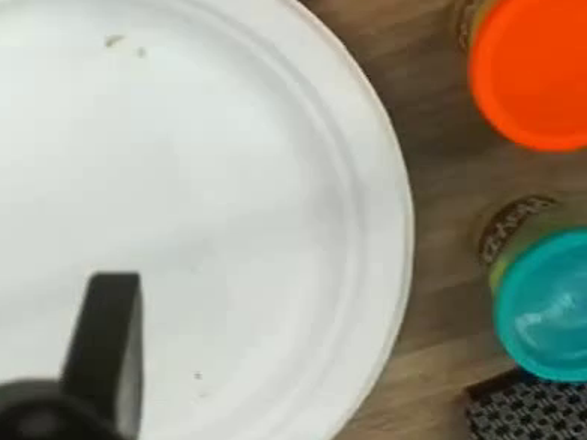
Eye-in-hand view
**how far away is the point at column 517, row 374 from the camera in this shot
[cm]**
40.6 cm

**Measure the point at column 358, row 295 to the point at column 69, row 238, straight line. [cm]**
9.9 cm

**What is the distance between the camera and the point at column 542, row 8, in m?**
0.303 m

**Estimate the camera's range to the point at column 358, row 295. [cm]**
37.6 cm

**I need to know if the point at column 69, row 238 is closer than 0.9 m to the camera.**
yep

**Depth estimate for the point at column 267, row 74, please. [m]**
0.345 m

